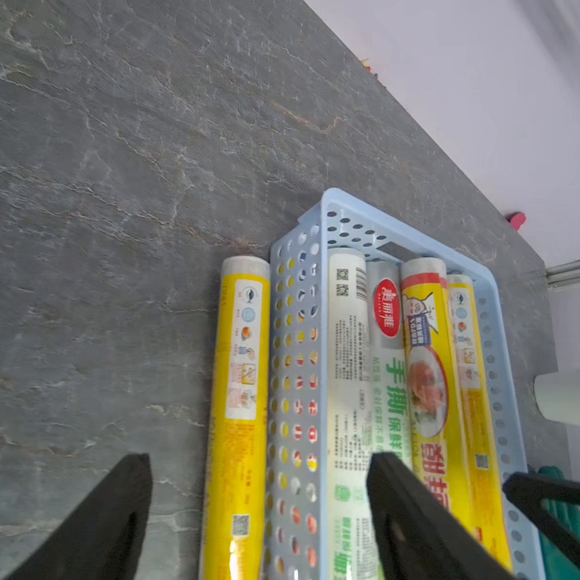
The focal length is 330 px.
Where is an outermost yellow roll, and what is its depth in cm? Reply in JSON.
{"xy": [235, 470], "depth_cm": 20.1}
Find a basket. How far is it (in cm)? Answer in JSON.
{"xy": [341, 222], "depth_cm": 26.9}
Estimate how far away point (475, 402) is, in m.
0.287
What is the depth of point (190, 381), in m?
0.236
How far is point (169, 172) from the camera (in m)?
0.267
